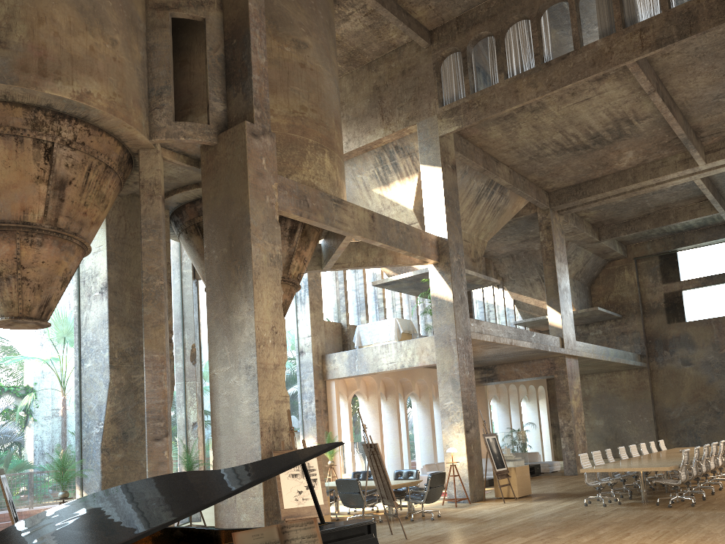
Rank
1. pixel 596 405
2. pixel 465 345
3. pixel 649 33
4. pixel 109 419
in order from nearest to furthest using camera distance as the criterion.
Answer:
pixel 109 419 → pixel 649 33 → pixel 465 345 → pixel 596 405

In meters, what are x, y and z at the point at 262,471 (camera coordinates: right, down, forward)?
(-0.39, 0.78, 2.45)

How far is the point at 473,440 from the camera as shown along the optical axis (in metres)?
14.7

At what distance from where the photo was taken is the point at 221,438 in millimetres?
9372

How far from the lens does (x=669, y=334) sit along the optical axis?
27676 mm

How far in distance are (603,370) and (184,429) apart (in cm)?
2555

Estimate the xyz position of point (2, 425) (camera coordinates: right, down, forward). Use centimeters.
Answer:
(-2234, 948, 3897)

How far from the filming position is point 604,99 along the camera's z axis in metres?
16.3

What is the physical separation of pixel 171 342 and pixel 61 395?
1462 inches

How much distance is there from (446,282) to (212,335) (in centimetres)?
710

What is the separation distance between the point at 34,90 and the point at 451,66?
35.2ft

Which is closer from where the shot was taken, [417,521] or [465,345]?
[417,521]

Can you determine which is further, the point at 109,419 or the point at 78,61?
the point at 109,419

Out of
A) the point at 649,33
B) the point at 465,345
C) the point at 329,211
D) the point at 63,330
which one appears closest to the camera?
the point at 329,211

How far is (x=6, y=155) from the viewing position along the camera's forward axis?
895 cm

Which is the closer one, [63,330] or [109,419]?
[109,419]

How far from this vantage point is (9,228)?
29.8 ft

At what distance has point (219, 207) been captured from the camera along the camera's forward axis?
401 inches

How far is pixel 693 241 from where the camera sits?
27.5 metres

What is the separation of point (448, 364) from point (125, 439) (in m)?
7.37

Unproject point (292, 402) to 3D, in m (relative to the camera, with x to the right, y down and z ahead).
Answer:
(-6.48, 11.95, 58.28)

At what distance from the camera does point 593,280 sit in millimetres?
29783

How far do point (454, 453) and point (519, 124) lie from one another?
8.60m
